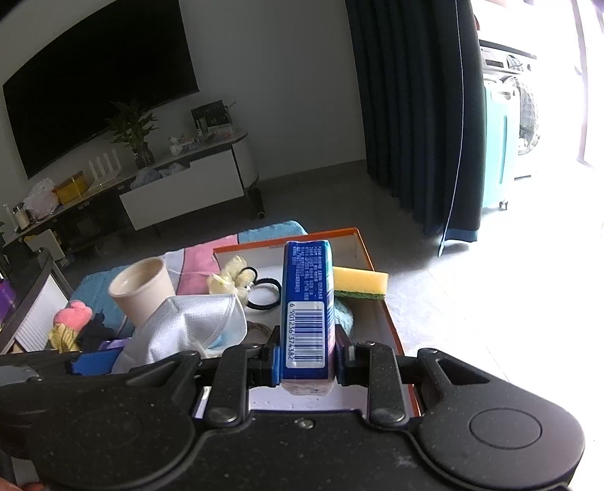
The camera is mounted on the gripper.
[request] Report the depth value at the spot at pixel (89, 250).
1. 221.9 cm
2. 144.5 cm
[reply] 2
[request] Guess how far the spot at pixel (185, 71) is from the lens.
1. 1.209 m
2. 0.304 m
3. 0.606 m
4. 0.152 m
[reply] 1
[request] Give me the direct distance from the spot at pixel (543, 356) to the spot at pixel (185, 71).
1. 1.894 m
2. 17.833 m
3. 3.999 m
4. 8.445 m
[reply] 1
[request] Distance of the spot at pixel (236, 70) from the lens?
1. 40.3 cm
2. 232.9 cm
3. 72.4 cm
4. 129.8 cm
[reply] 4
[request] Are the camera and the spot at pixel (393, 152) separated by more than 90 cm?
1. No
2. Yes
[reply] 2
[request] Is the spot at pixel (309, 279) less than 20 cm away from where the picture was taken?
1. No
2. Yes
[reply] 2
